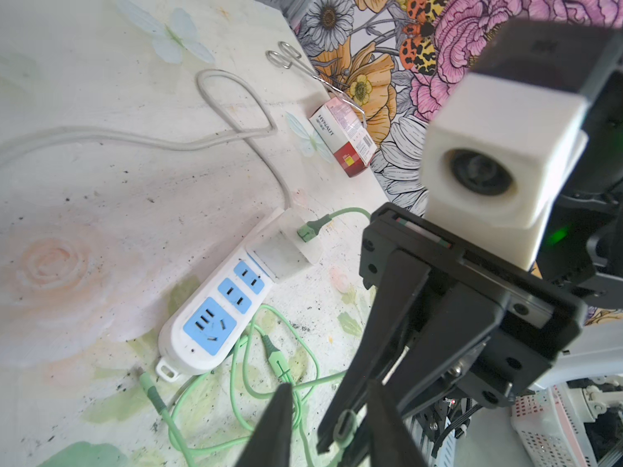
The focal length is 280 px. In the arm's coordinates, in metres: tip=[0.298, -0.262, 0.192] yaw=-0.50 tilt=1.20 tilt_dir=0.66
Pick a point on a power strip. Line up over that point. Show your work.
Power strip: at (199, 335)
Spot straight below the gripper: (152, 415)
Offset right in the image ≈ 0.010 m
Offset up in the image ≈ 0.052 m
Image right, in the arm's axes = (cos(yaw), sin(yaw)) = (cos(-0.50), sin(-0.50)) = (0.878, -0.479)
Image up, in the arm's axes = (-sin(yaw), cos(yaw)) = (0.479, 0.878)
Move = offset right × image right + offset up × image up = 0.010 × (0.878, -0.479) + 0.052 × (0.479, 0.878) = (0.034, 0.041) m
Target = tip + move = (0.298, -0.262) + (0.034, 0.041) = (0.332, -0.221) m
Distance to move = √(0.034² + 0.041²) = 0.053 m
Lined up already (within 0.02 m)? 0.053 ≥ 0.02, so no
